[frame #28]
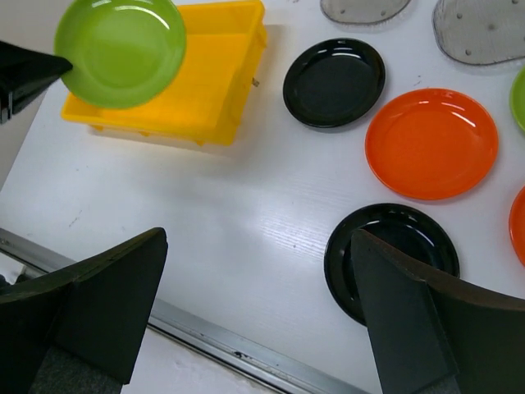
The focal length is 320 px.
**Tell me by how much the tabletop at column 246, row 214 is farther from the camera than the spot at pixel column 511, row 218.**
129 millimetres

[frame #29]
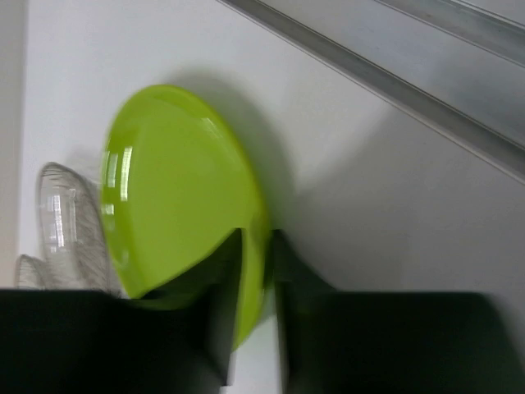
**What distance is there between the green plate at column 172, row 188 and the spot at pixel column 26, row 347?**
156 millimetres

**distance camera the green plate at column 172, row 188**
182 millimetres

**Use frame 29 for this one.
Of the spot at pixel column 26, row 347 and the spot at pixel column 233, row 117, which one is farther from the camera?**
The spot at pixel column 233, row 117

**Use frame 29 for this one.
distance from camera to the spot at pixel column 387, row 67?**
110 millimetres

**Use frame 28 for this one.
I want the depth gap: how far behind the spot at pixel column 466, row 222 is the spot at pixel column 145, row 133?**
184 millimetres

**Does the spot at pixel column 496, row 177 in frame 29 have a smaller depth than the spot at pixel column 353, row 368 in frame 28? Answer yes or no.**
Yes

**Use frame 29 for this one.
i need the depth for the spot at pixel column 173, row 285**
81 millimetres

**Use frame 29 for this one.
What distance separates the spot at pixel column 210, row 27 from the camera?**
156 millimetres

